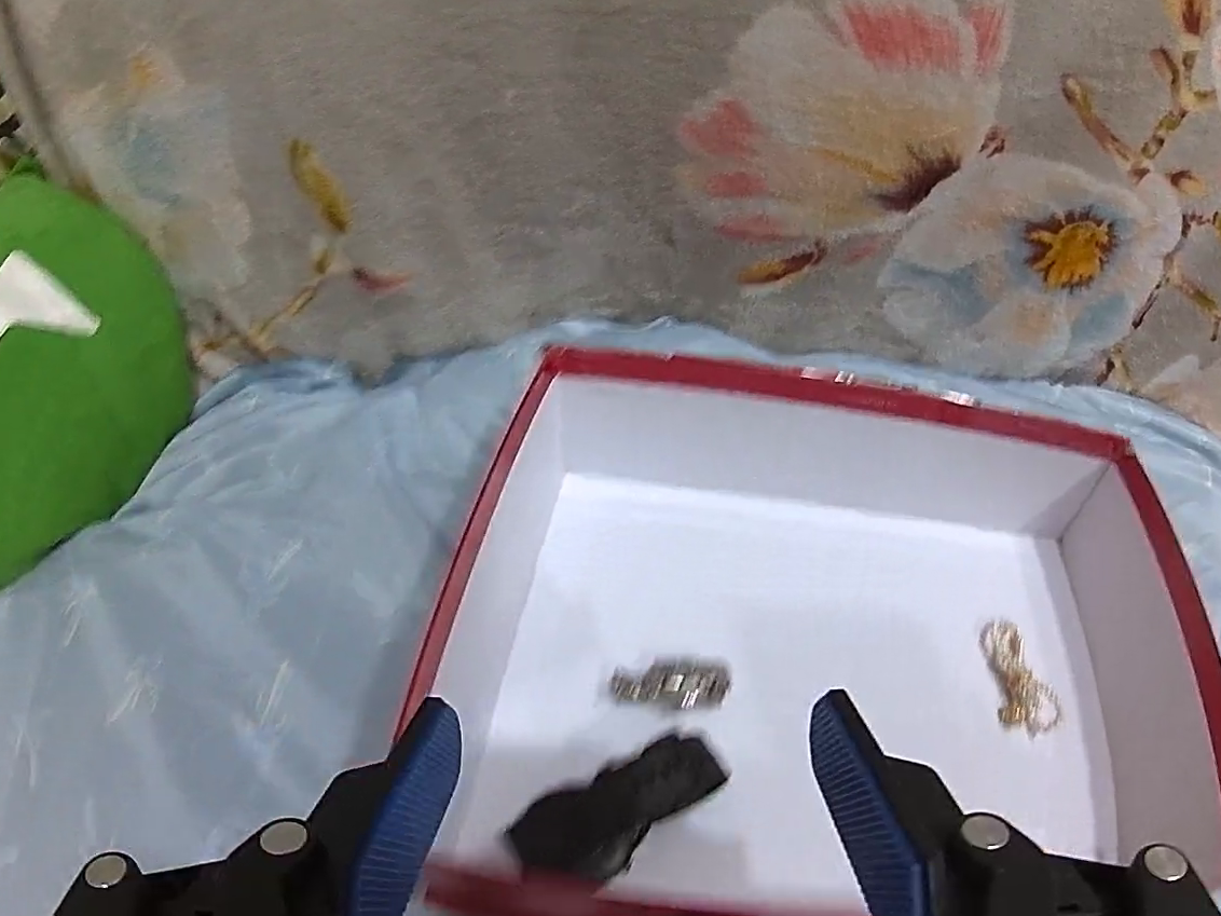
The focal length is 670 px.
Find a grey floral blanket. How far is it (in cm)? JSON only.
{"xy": [631, 96], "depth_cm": 29.4}
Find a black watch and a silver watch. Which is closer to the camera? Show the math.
Black watch: pixel (620, 804), depth ~ 23.1 cm
Silver watch: pixel (671, 687), depth ~ 29.1 cm
Depths: 23.1 < 29.1
Answer: black watch
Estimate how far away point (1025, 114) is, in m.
0.269
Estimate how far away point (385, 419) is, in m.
0.403
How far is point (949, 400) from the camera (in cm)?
30.5
